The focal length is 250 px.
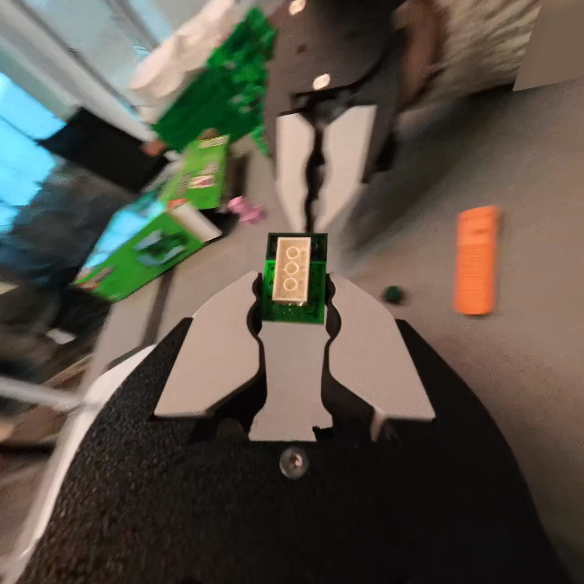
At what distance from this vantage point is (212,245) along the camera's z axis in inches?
15.08

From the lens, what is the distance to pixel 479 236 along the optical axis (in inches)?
6.04

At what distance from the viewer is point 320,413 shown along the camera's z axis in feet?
0.544

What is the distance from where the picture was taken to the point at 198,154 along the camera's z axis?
435mm

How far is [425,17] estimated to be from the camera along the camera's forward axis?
0.147m

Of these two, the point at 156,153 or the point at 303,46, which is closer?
the point at 303,46

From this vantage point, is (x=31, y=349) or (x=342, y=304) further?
(x=31, y=349)

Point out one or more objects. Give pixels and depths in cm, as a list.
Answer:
- tan three-stud brick (291, 268): 11.9 cm
- green brick assembly (294, 313): 11.9 cm

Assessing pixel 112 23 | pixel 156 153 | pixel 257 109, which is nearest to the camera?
pixel 257 109

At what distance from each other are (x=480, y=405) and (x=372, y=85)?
0.166 meters

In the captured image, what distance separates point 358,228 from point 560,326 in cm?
14.9

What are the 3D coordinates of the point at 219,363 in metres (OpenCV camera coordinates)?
(-0.022, 0.022, 0.075)

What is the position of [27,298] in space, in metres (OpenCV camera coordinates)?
(-2.514, 0.065, 2.332)

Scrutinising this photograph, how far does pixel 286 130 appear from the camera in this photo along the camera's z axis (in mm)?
173

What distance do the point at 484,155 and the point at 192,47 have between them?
0.521m

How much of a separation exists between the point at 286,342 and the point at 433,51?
230mm

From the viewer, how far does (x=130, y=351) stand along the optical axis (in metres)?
0.368

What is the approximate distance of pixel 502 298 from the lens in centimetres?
13.9
